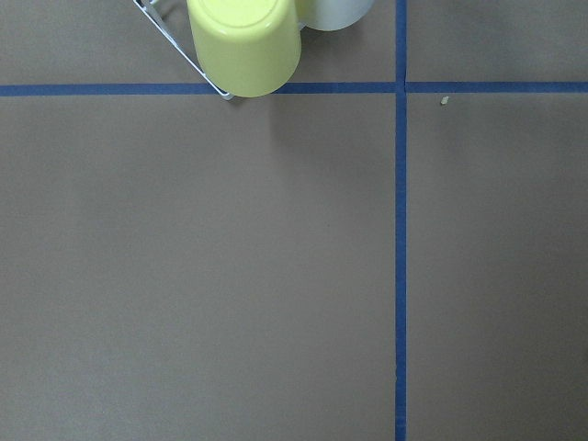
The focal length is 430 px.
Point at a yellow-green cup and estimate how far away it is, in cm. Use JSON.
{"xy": [245, 40], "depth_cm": 23.3}
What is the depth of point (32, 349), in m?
0.39
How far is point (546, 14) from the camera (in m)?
0.38
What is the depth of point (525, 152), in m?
0.39
